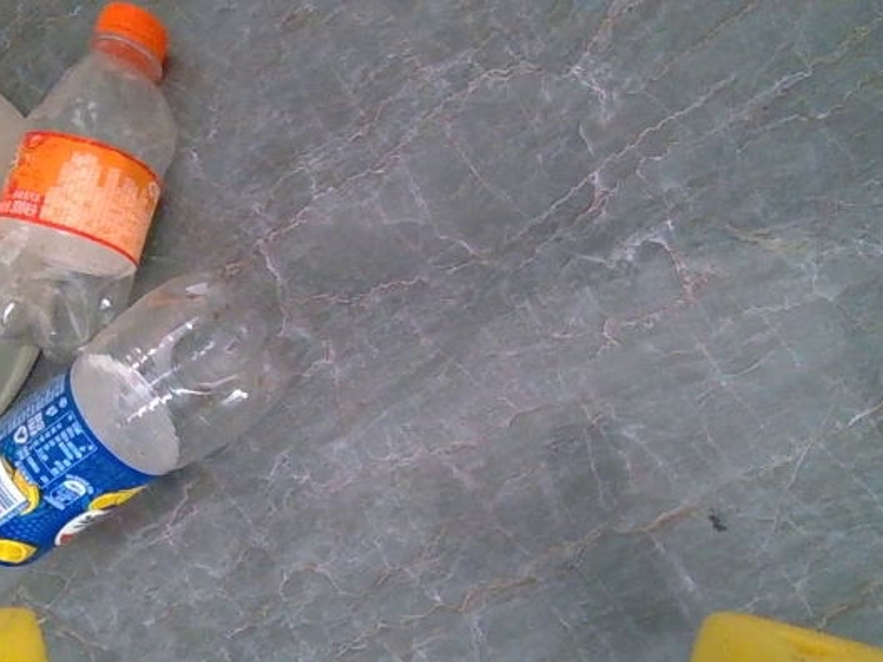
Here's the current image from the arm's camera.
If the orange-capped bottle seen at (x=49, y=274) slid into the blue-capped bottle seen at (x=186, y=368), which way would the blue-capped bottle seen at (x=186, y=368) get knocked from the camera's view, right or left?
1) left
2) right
2
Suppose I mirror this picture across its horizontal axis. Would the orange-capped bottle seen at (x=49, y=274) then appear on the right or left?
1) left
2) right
1
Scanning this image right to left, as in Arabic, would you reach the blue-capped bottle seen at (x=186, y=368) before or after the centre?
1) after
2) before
1
